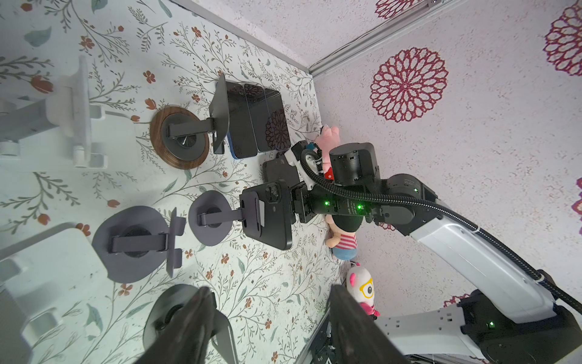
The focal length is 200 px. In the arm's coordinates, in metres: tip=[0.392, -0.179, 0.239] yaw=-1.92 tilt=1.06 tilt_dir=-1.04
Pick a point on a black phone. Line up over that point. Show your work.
Black phone: at (276, 220)
Where the gripper would land: (123, 264)
Error right in the picture ≈ 0.096 m
Error up in the picture ≈ 0.044 m
Picture right, in the arm's axes = (cos(yaw), sin(yaw)) = (cos(-1.92), sin(-1.92)) = (-0.342, -0.940)
Picture up, in the arm's axes = (-sin(yaw), cos(yaw)) = (0.940, -0.342)
Move = error right × picture right + error up × picture up = 0.096 × (-0.342, -0.940) + 0.044 × (0.940, -0.342) = (0.009, -0.105) m
Target = tip + move = (0.392, -0.179) + (0.009, -0.105) = (0.401, -0.284) m
Distance to move = √(0.009² + (-0.105)²) = 0.105 m
Lined up already (within 0.02 m)? 0.105 ≥ 0.02, so no
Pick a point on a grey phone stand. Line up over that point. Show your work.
Grey phone stand: at (214, 217)
Where the gripper would land: (123, 264)
Error right in the picture ≈ 0.104 m
Error up in the picture ≈ 0.059 m
Picture right, in the arm's axes = (cos(yaw), sin(yaw)) = (cos(-1.92), sin(-1.92)) = (-0.342, -0.940)
Picture up, in the arm's axes = (-sin(yaw), cos(yaw)) = (0.940, -0.342)
Move = error right × picture right + error up × picture up = 0.104 × (-0.342, -0.940) + 0.059 × (0.940, -0.342) = (0.020, -0.118) m
Target = tip + move = (0.392, -0.179) + (0.020, -0.118) = (0.412, -0.297) m
Distance to move = √(0.020² + (-0.118)²) = 0.120 m
Lined up already (within 0.02 m)? 0.120 ≥ 0.02, so no
